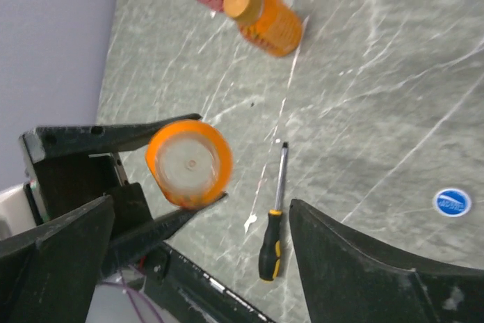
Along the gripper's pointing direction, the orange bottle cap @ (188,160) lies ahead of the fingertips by 36 mm.
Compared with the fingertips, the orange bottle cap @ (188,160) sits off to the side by 8 mm left.
